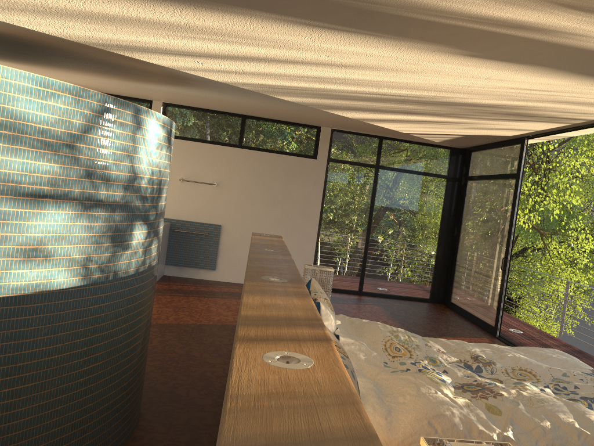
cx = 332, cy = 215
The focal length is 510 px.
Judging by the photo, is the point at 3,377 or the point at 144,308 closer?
the point at 3,377

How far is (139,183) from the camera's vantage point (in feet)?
7.99

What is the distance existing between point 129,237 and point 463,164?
652 cm

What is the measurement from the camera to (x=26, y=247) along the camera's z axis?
6.32 ft

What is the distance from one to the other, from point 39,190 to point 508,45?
192cm

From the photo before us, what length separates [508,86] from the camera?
297 centimetres

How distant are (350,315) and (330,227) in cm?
176

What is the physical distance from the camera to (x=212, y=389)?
140 inches

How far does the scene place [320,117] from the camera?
15.8ft

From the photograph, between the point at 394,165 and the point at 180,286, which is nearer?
the point at 180,286

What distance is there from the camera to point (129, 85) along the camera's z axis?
4291 mm

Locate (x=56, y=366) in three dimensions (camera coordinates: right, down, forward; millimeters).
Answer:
(-1131, 618, 2097)

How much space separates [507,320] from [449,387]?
548 centimetres

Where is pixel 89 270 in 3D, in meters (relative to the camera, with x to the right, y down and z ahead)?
(-1.04, 0.24, 2.18)

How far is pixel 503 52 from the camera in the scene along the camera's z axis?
2.20 metres

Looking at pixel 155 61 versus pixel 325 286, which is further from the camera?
pixel 325 286

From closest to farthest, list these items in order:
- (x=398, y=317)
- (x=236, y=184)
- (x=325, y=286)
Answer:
(x=325, y=286)
(x=398, y=317)
(x=236, y=184)

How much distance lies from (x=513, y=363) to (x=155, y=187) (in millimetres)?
2278

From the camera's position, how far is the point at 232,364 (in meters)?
1.30

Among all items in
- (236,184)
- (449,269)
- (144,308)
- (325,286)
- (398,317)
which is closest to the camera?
(144,308)

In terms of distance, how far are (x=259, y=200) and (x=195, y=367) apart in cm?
391

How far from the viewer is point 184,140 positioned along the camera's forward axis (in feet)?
24.5

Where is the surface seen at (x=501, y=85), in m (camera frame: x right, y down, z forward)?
(0.97, -0.75, 2.95)
